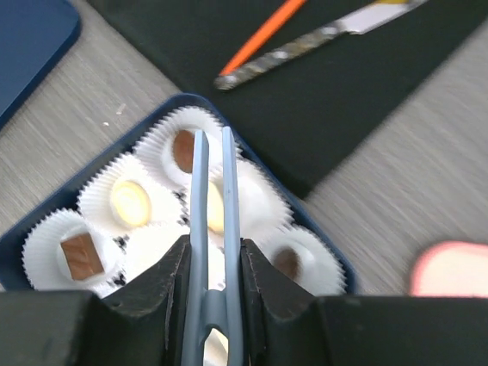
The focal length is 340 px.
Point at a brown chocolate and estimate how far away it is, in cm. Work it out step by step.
Location: (80, 251)
Endpoints: (74, 236), (89, 277)
Size in the image = √((89 − 74)² + (277 − 236)²) = 44 px
True size ≈ 3.4 cm
Distance = focal length × true size ÷ size in the image = 340 × 3.4 ÷ 44 = 26.3 cm
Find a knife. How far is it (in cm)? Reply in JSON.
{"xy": [327, 34], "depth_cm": 27.2}
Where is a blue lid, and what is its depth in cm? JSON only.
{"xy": [5, 43], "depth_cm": 29.0}
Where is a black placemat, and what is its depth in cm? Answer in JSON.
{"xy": [305, 114], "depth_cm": 27.0}
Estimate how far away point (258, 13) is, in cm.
27.9
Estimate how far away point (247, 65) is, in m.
0.268
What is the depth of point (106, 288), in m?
0.243
